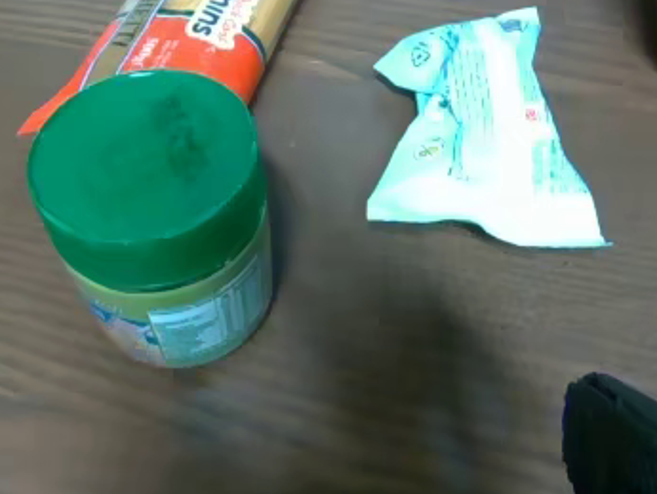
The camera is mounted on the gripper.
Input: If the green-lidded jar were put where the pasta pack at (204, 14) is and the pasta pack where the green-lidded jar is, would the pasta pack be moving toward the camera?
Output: yes
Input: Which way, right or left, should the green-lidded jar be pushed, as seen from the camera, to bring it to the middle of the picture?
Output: right
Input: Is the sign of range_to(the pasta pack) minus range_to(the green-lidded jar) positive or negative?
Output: positive
